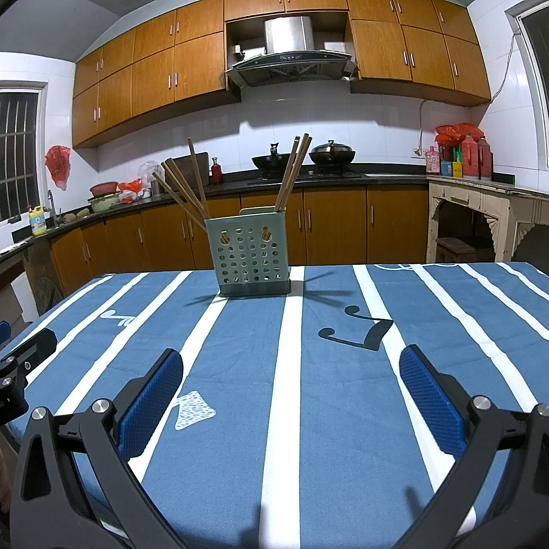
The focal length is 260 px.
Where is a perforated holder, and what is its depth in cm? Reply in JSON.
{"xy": [248, 243], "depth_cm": 42.3}
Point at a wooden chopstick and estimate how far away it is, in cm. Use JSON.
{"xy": [185, 206], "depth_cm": 40.1}
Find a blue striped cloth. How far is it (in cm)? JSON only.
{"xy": [316, 450], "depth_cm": 18.2}
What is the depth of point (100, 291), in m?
0.52
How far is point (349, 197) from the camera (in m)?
1.48
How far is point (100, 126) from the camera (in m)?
1.53
